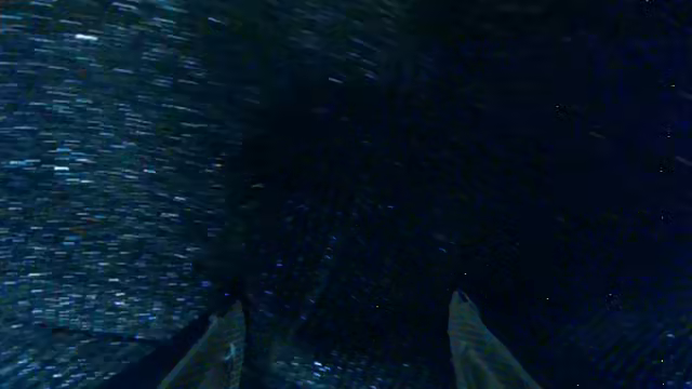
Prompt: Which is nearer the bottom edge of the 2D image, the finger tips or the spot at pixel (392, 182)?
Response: the finger tips

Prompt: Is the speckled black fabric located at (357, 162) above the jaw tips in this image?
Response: yes

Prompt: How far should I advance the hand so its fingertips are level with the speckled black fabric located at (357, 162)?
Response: 0.6 centimetres

